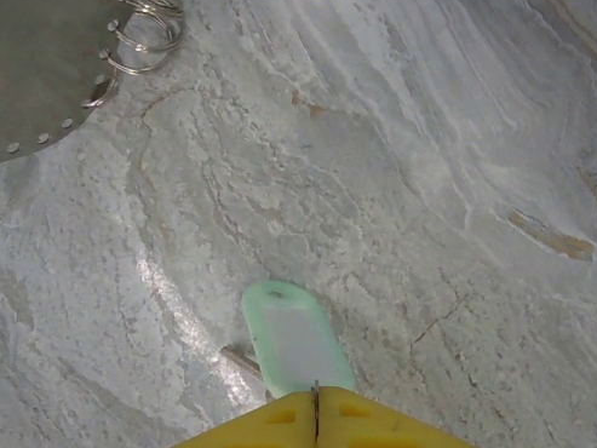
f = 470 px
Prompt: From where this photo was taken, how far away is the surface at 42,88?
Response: approximately 16.9 cm

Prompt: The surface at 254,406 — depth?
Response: approximately 14.1 cm

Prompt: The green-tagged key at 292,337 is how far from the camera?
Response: approximately 12.1 cm

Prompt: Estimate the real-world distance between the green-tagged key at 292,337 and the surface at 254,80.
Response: approximately 8.2 cm

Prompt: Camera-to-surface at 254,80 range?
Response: approximately 15.3 cm

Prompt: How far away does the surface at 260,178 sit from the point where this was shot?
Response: approximately 14.9 cm

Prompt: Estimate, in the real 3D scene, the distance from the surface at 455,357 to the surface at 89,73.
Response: approximately 15.1 cm

